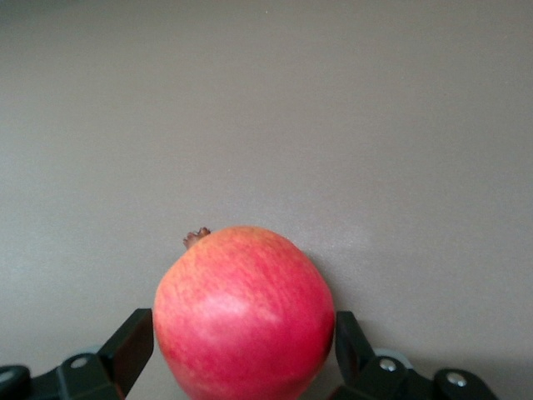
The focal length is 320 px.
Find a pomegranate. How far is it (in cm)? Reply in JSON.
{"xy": [245, 312], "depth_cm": 11.9}
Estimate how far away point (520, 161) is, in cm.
16.8
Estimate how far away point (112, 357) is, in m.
0.113
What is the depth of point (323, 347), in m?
0.132
